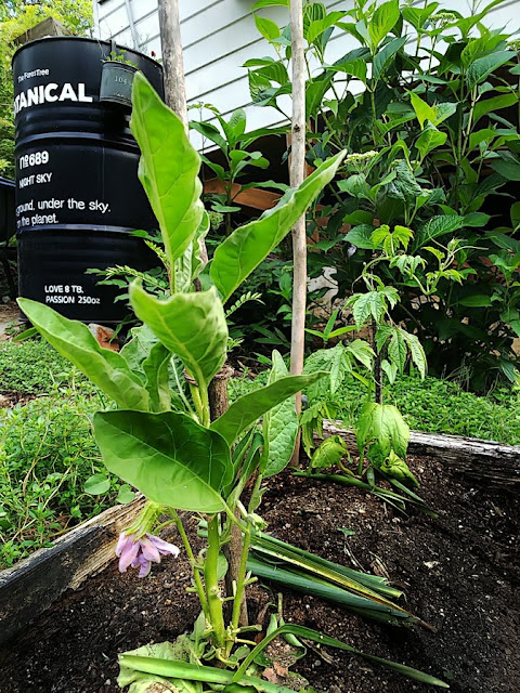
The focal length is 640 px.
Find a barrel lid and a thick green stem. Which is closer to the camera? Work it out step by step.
Barrel lid: at (88, 40), depth ≈ 241.4 cm
Thick green stem: at (215, 583), depth ≈ 59.6 cm
Comparison: 59.6 < 241.4
Closer: thick green stem
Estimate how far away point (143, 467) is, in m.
0.483
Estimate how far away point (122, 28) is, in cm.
340.2
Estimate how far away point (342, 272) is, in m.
1.934
